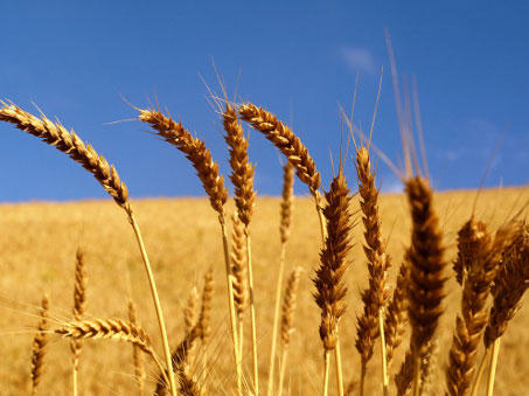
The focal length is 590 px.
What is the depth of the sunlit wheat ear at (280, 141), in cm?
42.0
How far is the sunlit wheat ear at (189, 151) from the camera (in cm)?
40.8
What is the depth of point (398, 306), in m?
0.43
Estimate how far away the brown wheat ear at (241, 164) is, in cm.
43.6
